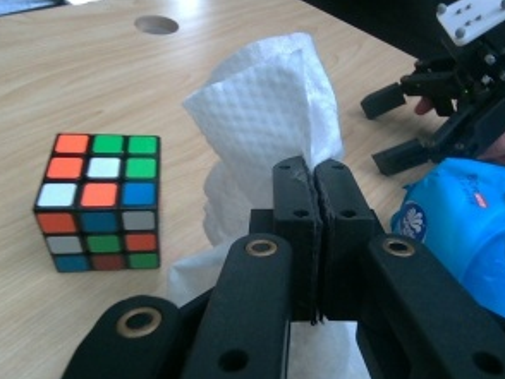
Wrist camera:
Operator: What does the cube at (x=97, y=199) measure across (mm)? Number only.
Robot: 55
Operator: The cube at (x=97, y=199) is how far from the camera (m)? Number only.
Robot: 0.179
